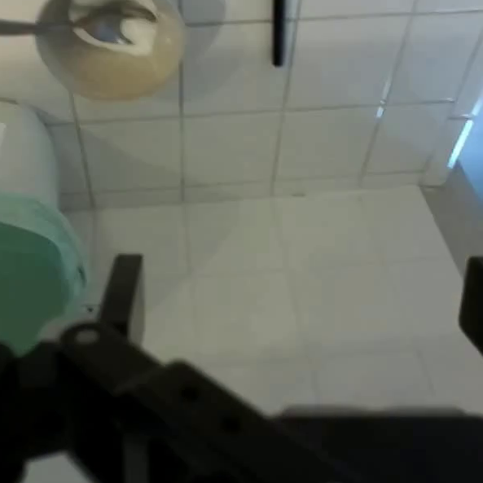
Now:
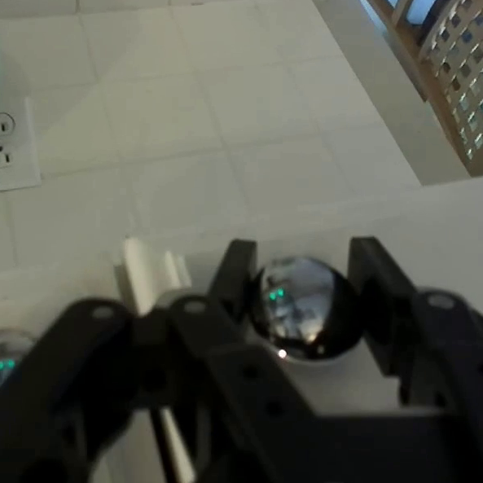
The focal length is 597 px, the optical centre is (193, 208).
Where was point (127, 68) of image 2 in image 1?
[221, 261]
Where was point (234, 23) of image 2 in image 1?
[334, 215]
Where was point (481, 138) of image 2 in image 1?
out of view
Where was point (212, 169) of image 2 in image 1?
[292, 379]
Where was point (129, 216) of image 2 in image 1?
hidden
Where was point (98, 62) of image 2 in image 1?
[195, 254]
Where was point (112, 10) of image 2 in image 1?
[215, 200]
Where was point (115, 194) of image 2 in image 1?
hidden
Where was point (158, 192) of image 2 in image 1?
hidden
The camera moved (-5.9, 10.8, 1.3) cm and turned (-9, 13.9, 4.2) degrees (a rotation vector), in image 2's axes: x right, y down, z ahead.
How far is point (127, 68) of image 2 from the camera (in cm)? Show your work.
In image 1: (221, 261)
Lens distortion: small
With the camera's turn undone = (221, 261) rotated by (9, -13.9, -4.2) degrees = (75, 170)
Parallax in y = 170 - 68 = 102 px
Pixels from centre = 170 - 208 = -38 px
Depth = (focal length × move down - pixels from centre × move ahead) / parallax = (597 × 10.8 - (-38) × 1.3) / 102 = (6447.6 - (-49.4)) / 102 = 6497 / 102 = 63.7 cm
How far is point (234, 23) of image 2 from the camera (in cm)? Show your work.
In image 1: (334, 215)
Lens distortion: small
With the camera's turn undone = (334, 215) rotated by (9, -13.9, -4.2) degrees = (184, 116)
Parallax in y = 116 - 23 = 93 px
Pixels from centre = 116 - 208 = -92 px
Depth = (focal length × move down - pixels from centre × move ahead) / parallax = (597 × 10.8 - (-92) × 1.3) / 93 = (6447.6 - (-119.6)) / 93 = 6567.2 / 93 = 70.6 cm
